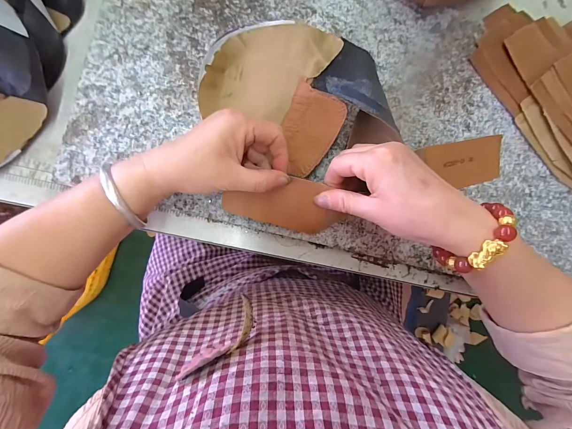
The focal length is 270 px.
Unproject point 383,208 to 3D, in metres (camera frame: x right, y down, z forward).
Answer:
(0.076, -0.005, 0.210)

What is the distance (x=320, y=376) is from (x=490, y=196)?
0.281 m

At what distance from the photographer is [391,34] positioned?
309mm

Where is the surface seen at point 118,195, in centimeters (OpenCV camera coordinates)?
(-13.2, -1.5, 21.3)

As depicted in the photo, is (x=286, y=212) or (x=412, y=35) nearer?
(x=286, y=212)

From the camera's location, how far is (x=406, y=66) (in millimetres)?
309

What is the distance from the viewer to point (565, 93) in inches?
12.00

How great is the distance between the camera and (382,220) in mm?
215

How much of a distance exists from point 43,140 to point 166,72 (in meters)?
0.153

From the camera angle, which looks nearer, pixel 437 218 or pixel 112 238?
pixel 437 218

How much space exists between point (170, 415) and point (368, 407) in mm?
112

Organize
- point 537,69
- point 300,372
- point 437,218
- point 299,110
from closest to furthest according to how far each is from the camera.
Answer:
point 300,372 → point 437,218 → point 299,110 → point 537,69

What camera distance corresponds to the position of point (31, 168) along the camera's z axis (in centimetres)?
28.9

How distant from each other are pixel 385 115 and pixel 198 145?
6.55 inches

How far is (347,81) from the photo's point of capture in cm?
24.7

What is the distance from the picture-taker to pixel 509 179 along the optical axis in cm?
31.0

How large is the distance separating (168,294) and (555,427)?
0.453 meters

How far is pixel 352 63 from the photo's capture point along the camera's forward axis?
24.7 centimetres

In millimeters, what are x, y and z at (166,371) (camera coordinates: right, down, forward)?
(-81, 107, 184)

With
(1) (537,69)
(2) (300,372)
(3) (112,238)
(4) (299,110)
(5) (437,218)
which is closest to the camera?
(2) (300,372)

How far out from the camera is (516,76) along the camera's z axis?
310 mm

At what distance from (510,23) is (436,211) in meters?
0.297

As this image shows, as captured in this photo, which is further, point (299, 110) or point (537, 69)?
point (537, 69)
